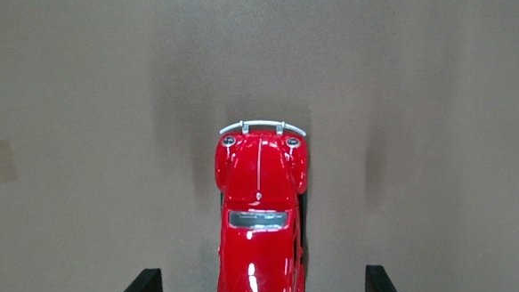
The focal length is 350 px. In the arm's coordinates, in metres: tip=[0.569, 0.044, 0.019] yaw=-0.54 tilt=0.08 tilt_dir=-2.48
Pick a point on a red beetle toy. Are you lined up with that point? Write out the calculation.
Red beetle toy: at (259, 228)
Spot straight below the gripper: (265, 274)
Offset right in the picture ≈ -0.002 m
Offset up in the picture ≈ 0.025 m
Picture right, in the arm's axes = (cos(yaw), sin(yaw)) = (cos(-0.54), sin(-0.54)) = (0.858, -0.514)
Picture up, in the arm's axes = (-sin(yaw), cos(yaw)) = (0.514, 0.858)
Move = offset right × picture right + offset up × picture up = -0.002 × (0.858, -0.514) + 0.025 × (0.514, 0.858) = (0.011, 0.022) m
Goal = tip + move = (0.569, 0.044) + (0.011, 0.022) = (0.580, 0.066) m
Distance to move = √(0.011² + 0.022²) = 0.025 m
Lined up (within 0.02 m)? 0.025 ≥ 0.02, so no
